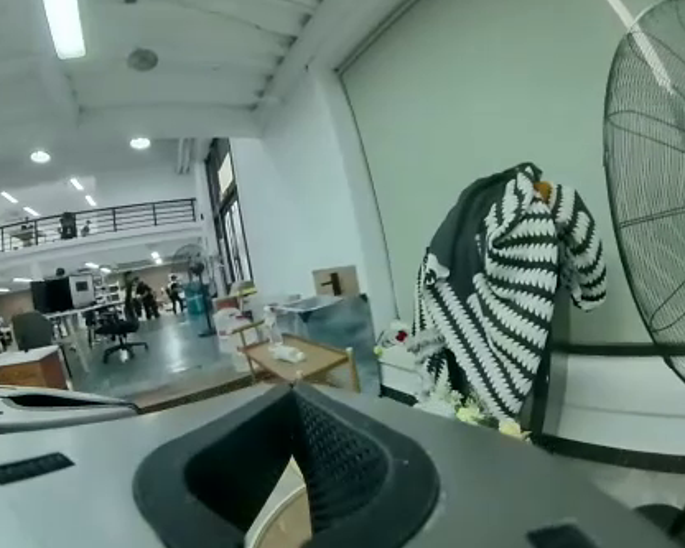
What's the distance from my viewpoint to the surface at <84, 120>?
Roughly 1.24 metres.
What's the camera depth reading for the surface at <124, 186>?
Roughly 3.91 metres.
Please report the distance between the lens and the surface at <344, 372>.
Roughly 1.48 metres.
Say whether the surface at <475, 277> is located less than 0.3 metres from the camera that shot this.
No.
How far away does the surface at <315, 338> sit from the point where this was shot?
Roughly 1.41 metres.
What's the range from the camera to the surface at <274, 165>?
Roughly 2.39 metres.
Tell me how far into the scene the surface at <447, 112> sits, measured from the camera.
Roughly 1.22 metres.
